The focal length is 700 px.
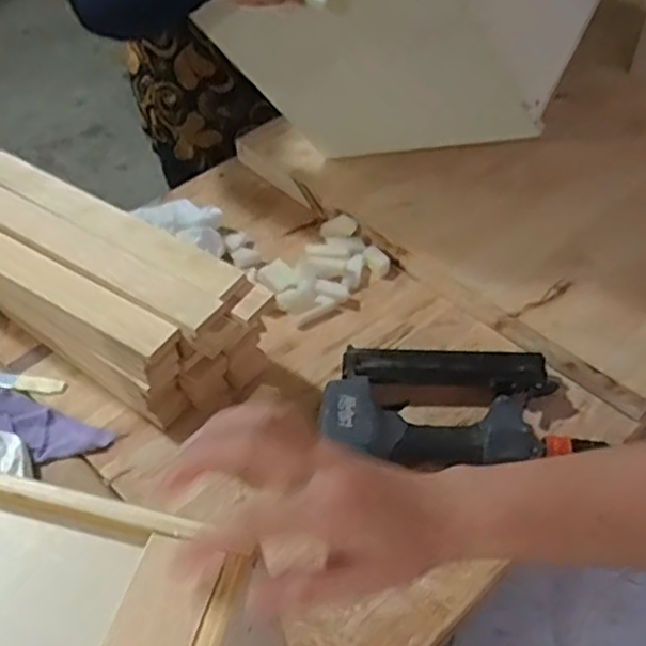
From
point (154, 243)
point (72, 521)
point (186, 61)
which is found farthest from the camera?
point (186, 61)

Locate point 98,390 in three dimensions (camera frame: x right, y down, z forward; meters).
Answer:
(-0.243, 0.075, 0.757)

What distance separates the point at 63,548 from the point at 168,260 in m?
0.38

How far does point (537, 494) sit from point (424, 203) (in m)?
0.63

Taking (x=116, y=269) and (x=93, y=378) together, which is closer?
(x=116, y=269)

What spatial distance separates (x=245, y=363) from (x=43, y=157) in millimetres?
2222

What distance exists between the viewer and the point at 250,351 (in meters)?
0.74

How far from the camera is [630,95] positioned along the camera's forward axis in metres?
1.06

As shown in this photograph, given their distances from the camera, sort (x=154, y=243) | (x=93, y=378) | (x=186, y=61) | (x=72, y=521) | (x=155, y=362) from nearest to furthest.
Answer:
(x=72, y=521) < (x=155, y=362) < (x=154, y=243) < (x=93, y=378) < (x=186, y=61)

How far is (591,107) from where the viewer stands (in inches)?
41.37

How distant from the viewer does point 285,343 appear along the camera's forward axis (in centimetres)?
79.7

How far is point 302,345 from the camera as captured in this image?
2.617 ft

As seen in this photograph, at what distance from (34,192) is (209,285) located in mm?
247

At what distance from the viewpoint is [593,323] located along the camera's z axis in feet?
2.43

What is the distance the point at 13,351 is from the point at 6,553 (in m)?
0.50

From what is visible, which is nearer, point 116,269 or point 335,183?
point 116,269

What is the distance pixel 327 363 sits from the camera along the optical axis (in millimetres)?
789

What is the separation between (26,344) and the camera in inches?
31.75

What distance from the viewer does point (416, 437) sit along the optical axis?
0.65 m

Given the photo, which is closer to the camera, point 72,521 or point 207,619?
point 207,619

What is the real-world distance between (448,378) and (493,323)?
0.372 feet

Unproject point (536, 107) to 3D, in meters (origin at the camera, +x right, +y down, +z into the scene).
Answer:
(0.202, -0.199, 0.691)

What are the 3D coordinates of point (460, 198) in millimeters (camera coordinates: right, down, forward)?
(177, -156, 926)
